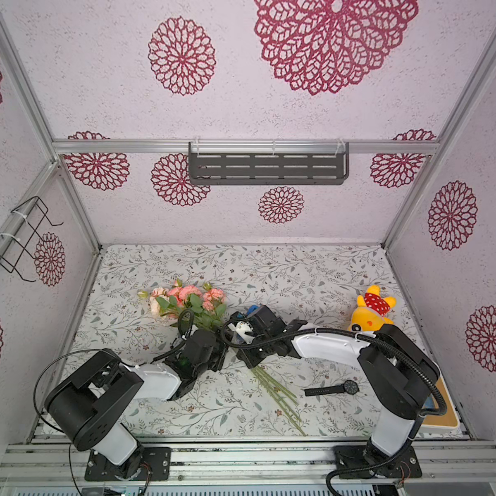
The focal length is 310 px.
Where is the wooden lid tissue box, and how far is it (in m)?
(447, 422), 0.762 m
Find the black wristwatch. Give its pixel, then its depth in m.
(350, 387), 0.872 m
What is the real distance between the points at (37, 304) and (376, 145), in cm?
112.6
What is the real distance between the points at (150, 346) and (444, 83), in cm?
112.2
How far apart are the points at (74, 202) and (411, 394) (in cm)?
111.4
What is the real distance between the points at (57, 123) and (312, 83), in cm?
73.9
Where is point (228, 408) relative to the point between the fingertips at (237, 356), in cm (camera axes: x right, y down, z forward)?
-2.6, 12.4, -6.6
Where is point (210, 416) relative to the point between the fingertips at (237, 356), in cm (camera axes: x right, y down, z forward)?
-7.4, 14.2, -7.7
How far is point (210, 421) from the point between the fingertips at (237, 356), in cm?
18.9
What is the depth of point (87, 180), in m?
1.05
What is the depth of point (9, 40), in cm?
74.3
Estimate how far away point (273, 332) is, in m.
0.73
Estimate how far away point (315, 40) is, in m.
0.75
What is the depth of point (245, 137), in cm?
94.4
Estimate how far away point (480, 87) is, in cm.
81.0
